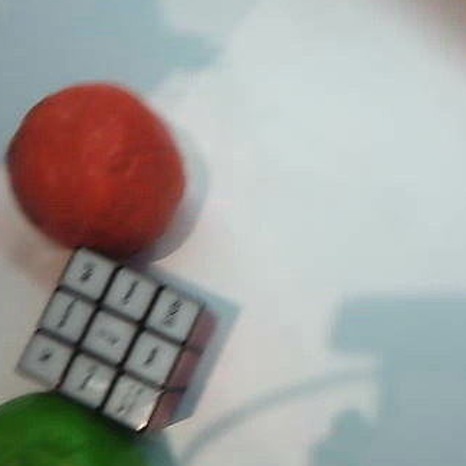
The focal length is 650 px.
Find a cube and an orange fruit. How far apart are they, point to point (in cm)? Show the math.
Cube: pixel (118, 340), depth ≈ 25.2 cm
Orange fruit: pixel (97, 167), depth ≈ 24.5 cm
Gap across the image ≈ 6.5 cm
Depth gap = 25.2 − 24.5 = 0.7 cm
Distance = √(gap across the image² + depth gap²) = √(6.5² + 0.7²) = 6.5 cm
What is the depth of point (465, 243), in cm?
30.2
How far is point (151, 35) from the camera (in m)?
0.324
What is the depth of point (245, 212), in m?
0.312
